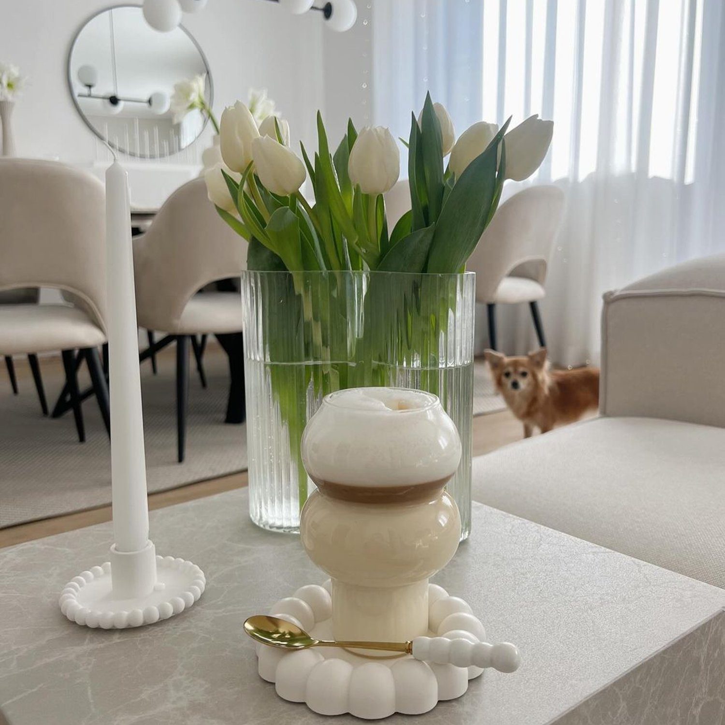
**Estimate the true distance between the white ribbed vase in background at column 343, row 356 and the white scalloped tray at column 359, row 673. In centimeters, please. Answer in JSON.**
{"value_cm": 27.9}

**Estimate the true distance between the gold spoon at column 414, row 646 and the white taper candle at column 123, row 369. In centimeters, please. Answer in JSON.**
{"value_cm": 24.3}

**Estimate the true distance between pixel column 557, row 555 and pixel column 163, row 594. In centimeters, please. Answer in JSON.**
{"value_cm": 29.3}

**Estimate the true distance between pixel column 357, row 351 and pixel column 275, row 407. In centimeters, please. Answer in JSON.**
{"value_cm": 8.6}

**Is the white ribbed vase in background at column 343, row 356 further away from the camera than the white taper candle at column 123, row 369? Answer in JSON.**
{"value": true}

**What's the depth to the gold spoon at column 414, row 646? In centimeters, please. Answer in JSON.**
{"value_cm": 66.3}

